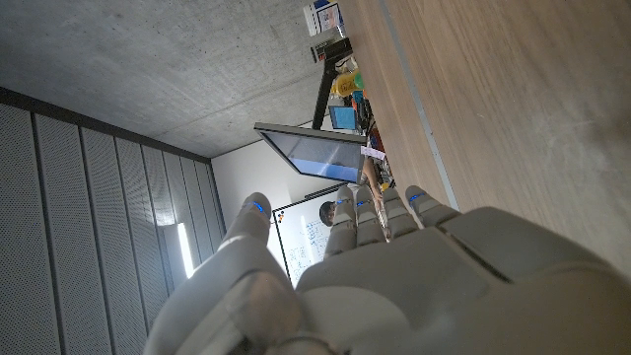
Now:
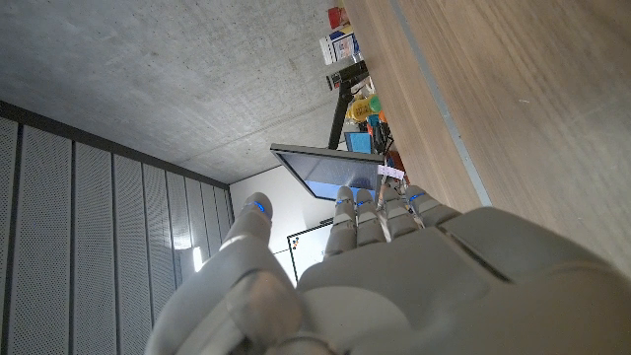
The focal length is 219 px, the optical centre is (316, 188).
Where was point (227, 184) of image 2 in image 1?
[208, 158]
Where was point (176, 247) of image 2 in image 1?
[160, 223]
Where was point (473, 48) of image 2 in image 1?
[445, 59]
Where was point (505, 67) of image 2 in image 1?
[468, 83]
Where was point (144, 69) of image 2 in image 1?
[108, 33]
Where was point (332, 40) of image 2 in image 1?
[317, 10]
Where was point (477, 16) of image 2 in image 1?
[449, 31]
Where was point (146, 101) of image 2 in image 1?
[113, 69]
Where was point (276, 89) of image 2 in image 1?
[257, 58]
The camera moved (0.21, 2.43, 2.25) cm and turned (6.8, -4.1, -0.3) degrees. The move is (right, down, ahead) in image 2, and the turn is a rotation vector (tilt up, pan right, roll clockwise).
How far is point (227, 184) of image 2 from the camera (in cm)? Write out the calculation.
Same point in image 1: (208, 158)
Lens distortion: small
With the camera's turn undone = (208, 158) rotated by (-6.8, 4.1, 0.3) degrees = (228, 184)
Parallax in x = 228 − 227 = 1 px, too small to triangulate
Depth by eye ≈ 265.0 cm
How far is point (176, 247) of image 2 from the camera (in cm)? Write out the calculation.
Same point in image 1: (160, 223)
Lens distortion: small
With the camera's turn undone = (160, 223) rotated by (-6.8, 4.1, 0.3) degrees = (179, 247)
Parallax in x = 179 − 176 = 3 px, too small to triangulate
Depth by eye ≈ 170.7 cm
